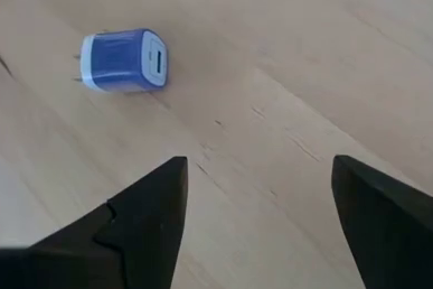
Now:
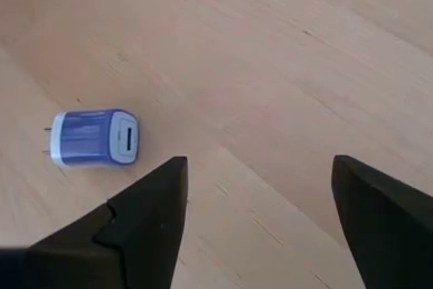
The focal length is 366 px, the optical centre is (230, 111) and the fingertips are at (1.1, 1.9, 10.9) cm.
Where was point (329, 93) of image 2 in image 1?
[371, 10]
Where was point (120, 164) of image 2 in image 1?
[151, 85]
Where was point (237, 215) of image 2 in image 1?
[273, 135]
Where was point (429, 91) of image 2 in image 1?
out of view
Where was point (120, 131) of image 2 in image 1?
[151, 51]
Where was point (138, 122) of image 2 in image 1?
[166, 48]
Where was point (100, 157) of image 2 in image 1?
[132, 76]
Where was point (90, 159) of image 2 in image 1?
[121, 79]
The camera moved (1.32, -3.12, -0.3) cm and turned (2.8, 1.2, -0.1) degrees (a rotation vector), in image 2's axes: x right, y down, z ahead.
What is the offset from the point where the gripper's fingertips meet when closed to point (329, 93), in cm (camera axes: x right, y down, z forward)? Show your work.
In image 1: (371, 10)
Lens distortion: small
Without the rotation = (371, 10) rotated by (-2.8, -1.2, 0.1) degrees = (361, 30)
Shift in y = 30 − 93 = -63 px
Pixels from centre = 30 − 111 = -81 px
Depth = (focal length × move down − pixels from centre × move ahead) ÷ shift = (366 × (-3.12) − (-81) × (-0.3)) ÷ (-63) = (-1141.92 − 24.3) ÷ (-63) = -1166.22 ÷ (-63) = 18.5 cm
Right of the camera = (x − centre x) × depth ÷ focal length = (329 − 230) × 18.5 ÷ 366 = 5.0 cm
Down from the camera = (y − centre y) × depth ÷ focal length = (93 − 111) × 18.5 ÷ 366 = -0.9 cm
Offset = (right, down, depth) − fingertips = (5.0, -0.9, 18.5) − (1.1, 1.9, 10.9) = (3.9, -2.8, 7.6) cm
Would closing now pinch that exact spot? no
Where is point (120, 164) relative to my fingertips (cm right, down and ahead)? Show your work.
In image 1: (151, 85)
Lens distortion: small
Without the rotation = (151, 85) rotated by (-2.8, -1.2, 0.1) degrees = (143, 103)
Shift in y = 103 − 164 = -61 px
Pixels from centre = 103 − 111 = -8 px
Depth = (focal length × move down − pixels from centre × move ahead) ÷ shift = (366 × (-3.12) − (-8) × (-0.3)) ÷ (-61) = (-1141.92 − 2.4) ÷ (-61) = -1144.32 ÷ (-61) = 18.8 cm
Right of the camera = (x − centre x) × depth ÷ focal length = (120 − 230) × 18.8 ÷ 366 = -5.7 cm
Down from the camera = (y − centre y) × depth ÷ focal length = (164 − 111) × 18.8 ÷ 366 = 2.7 cm
Offset = (right, down, depth) − fingertips = (-5.7, 2.7, 18.8) − (1.1, 1.9, 10.9) = (-6.8, 0.8, 7.9) cm
Would closing now pinch that exact spot? no
